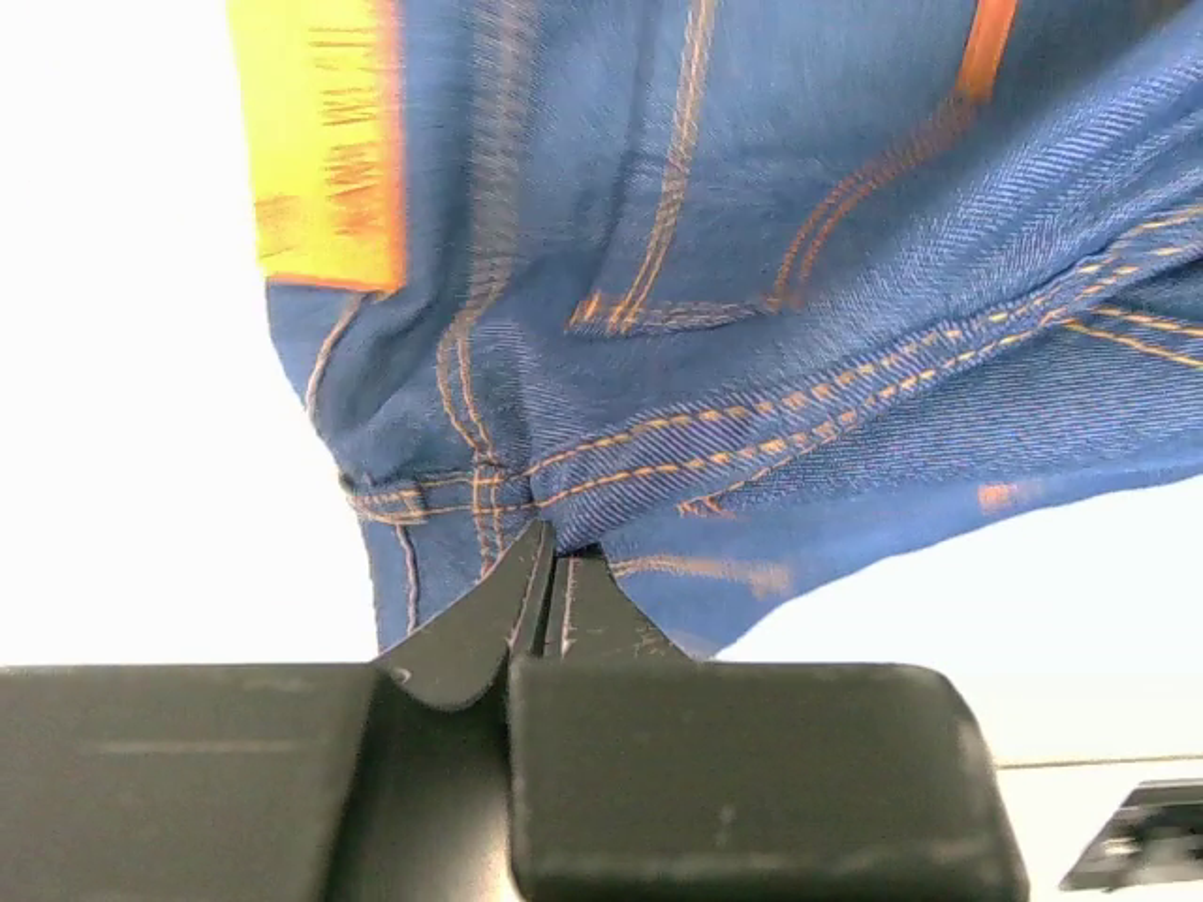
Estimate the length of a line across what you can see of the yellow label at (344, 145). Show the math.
Actual size ≈ 3.8 cm
Opposite edges: (248, 148), (400, 144)
Size in pixels = sqrt((400 - 248)^2 + (148 - 144)^2) = 152 px
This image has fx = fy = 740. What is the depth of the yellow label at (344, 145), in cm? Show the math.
Distance from the camera = focal length * actual size / size in pixels = 740 * 3.8 / 152 = 18.5 cm
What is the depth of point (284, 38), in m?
0.166
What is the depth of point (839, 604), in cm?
31.6
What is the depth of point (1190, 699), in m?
0.386
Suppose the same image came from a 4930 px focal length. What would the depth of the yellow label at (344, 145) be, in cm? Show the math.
Distance from the camera = focal length * actual size / size in pixels = 4930 * 3.8 / 152 = 123.2 cm
